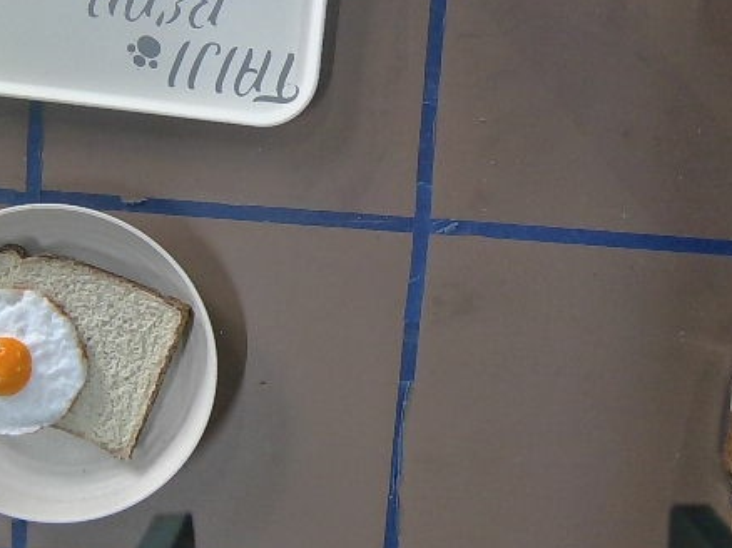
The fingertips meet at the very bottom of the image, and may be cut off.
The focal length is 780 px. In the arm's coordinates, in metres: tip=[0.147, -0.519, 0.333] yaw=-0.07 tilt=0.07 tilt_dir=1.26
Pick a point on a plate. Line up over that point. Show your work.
Plate: at (49, 475)
Going straight down, the gripper lands at: (381, 314)
Gap right in the picture: about -0.218 m
Gap up in the picture: about -0.099 m
Picture right, in the arm's axes = (cos(yaw), sin(yaw)) = (cos(-0.07), sin(-0.07)) = (0.998, -0.070)
Picture up, in the arm's axes = (-sin(yaw), cos(yaw)) = (0.070, 0.998)
Move = gap right * picture right + gap up * picture up = -0.218 * (0.998, -0.070) + (-0.099) * (0.070, 0.998) = (-0.224, -0.084) m
New position = tip + move = (0.147, -0.519) + (-0.224, -0.084) = (-0.077, -0.603) m
Distance to move = sqrt((-0.224)^2 + (-0.084)^2) = 0.239 m
Lined up before moving (within 0.02 m)? 0.239 >= 0.02, so no
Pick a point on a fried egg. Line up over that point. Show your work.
Fried egg: at (7, 370)
Going straight down, the gripper lands at: (381, 314)
Gap right in the picture: about -0.227 m
Gap up in the picture: about -0.024 m
Picture right, in the arm's axes = (cos(yaw), sin(yaw)) = (cos(-0.07), sin(-0.07)) = (0.998, -0.070)
Picture up, in the arm's axes = (-sin(yaw), cos(yaw)) = (0.070, 0.998)
Move = gap right * picture right + gap up * picture up = -0.227 * (0.998, -0.070) + (-0.024) * (0.070, 0.998) = (-0.228, -0.008) m
New position = tip + move = (0.147, -0.519) + (-0.228, -0.008) = (-0.081, -0.527) m
Distance to move = sqrt((-0.228)^2 + (-0.008)^2) = 0.228 m
Lined up before moving (within 0.02 m)? 0.228 >= 0.02, so no
